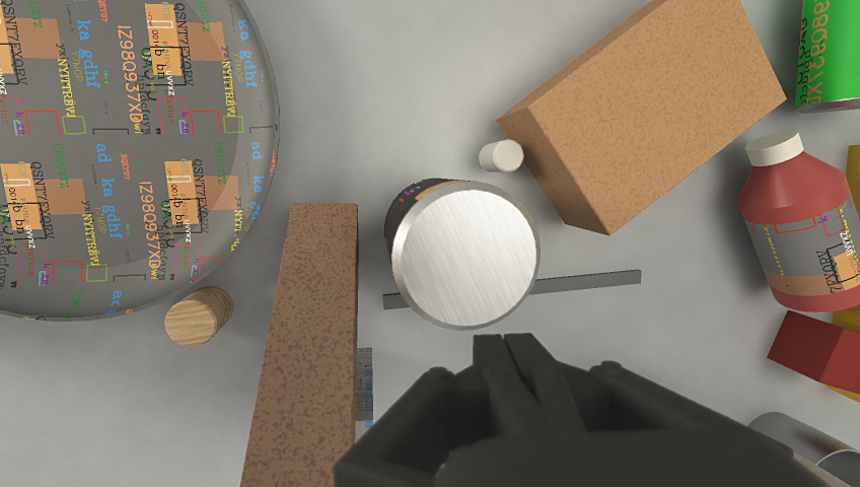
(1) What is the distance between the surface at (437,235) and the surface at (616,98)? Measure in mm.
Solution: 143
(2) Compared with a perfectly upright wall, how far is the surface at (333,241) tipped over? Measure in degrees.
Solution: 38
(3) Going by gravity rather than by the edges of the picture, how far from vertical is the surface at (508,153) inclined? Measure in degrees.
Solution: 90
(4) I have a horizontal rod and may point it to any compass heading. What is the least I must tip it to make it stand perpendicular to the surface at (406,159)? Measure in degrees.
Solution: 90
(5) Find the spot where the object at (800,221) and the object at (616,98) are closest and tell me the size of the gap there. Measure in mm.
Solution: 31
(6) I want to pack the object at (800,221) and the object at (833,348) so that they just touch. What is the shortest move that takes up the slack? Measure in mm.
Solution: 28
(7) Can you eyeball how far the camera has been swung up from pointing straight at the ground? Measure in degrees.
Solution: 13
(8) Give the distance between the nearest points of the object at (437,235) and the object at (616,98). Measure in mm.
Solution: 45
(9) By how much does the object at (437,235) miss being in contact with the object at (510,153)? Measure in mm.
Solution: 19
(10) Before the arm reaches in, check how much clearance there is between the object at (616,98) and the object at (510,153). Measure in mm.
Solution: 7
